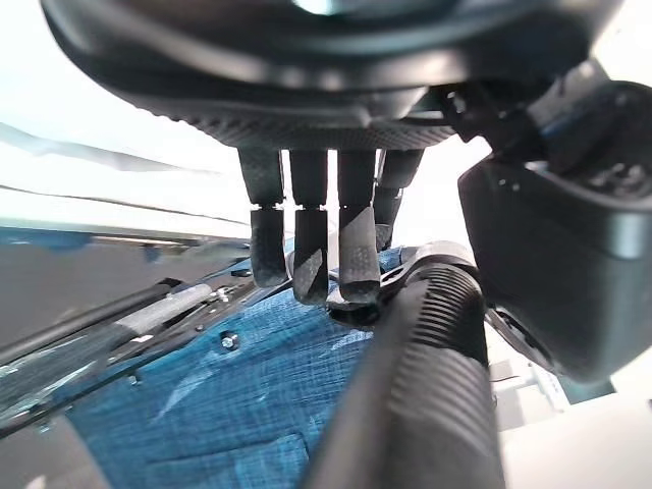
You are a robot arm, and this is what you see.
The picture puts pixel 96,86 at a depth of 23.6 centimeters.
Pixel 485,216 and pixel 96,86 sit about 30.2 centimeters from each other.
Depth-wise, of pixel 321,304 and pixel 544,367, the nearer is pixel 544,367.
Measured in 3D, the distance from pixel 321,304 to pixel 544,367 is 7.5 centimeters.
